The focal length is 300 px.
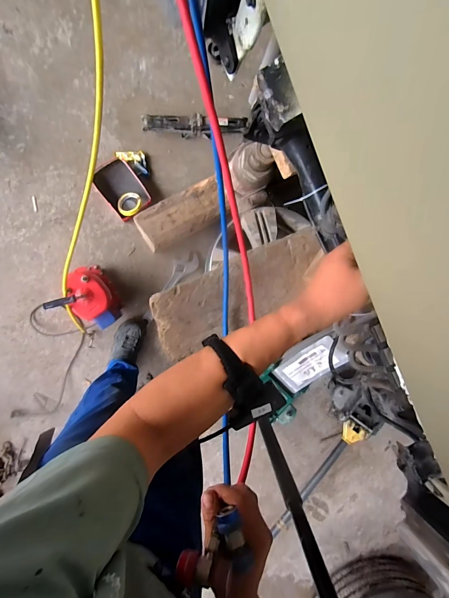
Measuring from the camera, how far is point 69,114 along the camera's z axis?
1.133 m

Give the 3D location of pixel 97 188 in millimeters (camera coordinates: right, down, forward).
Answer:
(-472, -407, 1097)

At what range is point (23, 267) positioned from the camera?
112.3cm

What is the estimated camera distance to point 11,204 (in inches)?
43.29

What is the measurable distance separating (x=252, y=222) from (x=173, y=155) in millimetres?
440

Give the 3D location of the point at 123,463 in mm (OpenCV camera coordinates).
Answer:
(-82, 134, 241)

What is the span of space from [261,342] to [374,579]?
166.4 cm

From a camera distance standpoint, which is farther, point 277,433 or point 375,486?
point 375,486

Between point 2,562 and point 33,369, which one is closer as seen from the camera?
point 2,562

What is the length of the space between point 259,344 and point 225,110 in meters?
1.196

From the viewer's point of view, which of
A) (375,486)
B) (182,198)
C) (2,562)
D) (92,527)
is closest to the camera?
(2,562)

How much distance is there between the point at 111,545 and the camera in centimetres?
20.6

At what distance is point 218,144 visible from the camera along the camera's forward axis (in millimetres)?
431

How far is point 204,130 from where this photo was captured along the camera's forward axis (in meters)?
1.145

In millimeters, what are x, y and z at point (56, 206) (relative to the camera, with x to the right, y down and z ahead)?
(-633, -350, 1118)

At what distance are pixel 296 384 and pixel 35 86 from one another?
1493 millimetres

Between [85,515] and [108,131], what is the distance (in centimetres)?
127.8

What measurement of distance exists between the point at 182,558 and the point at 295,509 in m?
0.514

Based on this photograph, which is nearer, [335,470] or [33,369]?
[33,369]

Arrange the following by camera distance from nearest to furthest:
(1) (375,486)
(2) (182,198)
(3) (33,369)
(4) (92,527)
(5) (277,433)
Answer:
(4) (92,527) → (2) (182,198) → (3) (33,369) → (5) (277,433) → (1) (375,486)

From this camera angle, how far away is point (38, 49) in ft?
3.552

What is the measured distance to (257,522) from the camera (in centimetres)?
35.8

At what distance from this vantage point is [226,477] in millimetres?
476
